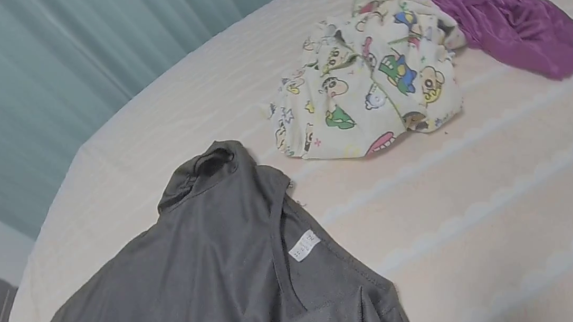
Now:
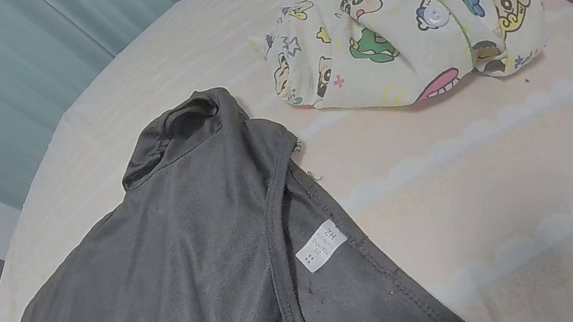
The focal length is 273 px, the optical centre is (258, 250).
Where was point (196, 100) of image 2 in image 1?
[217, 149]
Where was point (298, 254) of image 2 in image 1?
[290, 251]
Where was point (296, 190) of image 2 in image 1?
[289, 212]
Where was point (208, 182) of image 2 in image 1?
[229, 208]
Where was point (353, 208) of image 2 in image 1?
[324, 222]
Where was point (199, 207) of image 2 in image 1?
[222, 224]
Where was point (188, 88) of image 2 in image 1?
[208, 137]
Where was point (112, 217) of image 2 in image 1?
[147, 234]
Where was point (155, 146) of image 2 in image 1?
[185, 181]
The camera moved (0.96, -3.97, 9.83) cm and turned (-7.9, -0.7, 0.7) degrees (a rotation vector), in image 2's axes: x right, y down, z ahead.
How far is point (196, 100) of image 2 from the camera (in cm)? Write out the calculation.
Match in image 1: (217, 149)
Lens distortion: too large to triangulate
Estimated depth ≈ 26.7 cm
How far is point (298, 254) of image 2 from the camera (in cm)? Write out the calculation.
Match in image 1: (290, 251)
Lens distortion: small
With the camera's turn undone = (290, 251) rotated by (7.9, 0.7, -0.7) degrees = (293, 213)
Parallax in y = 213 - 254 = -41 px
Pixels from centre = 213 - 250 = -37 px
Depth = (focal length * move down - pixels from centre * move ahead) / parallax = (273 * (-3.97) - (-37) * 9.83) / (-41) = (-1083.81 - (-363.71)) / (-41) = -720.1 / (-41) = 17.6 cm
